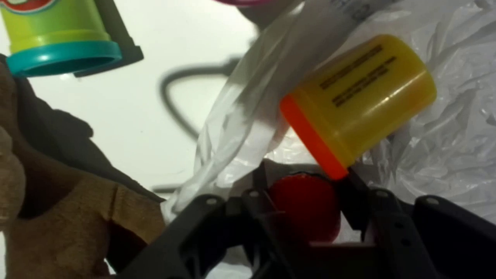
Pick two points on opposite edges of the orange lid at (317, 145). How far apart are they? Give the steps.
Real span: about 4.3 cm
Endpoints: (282, 99), (341, 178)
Span in pixels = sqrt((341 - 282)^2 + (178 - 99)^2) = 99 px
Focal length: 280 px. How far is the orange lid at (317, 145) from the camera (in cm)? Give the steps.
Distance from the camera = focal length * real span / span in pixels = 280 * 4.3 / 99 = 12.2 cm
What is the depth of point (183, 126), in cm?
18.7
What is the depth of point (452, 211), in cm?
11.1
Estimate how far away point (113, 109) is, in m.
0.192
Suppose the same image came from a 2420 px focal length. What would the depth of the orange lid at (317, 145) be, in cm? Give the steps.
Distance from the camera = focal length * real span / span in pixels = 2420 * 4.3 / 99 = 105.1 cm
